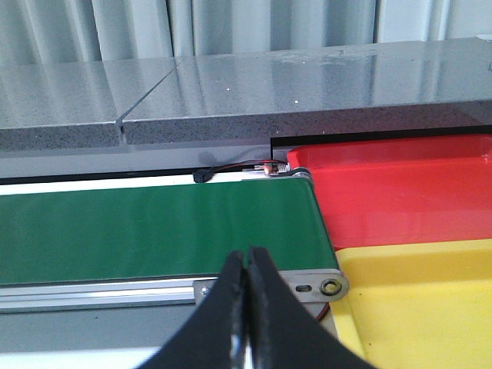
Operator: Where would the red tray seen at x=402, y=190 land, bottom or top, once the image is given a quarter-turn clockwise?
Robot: Bottom.
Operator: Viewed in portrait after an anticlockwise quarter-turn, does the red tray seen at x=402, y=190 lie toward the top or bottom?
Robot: Top.
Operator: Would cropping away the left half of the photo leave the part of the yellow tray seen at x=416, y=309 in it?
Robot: Yes.
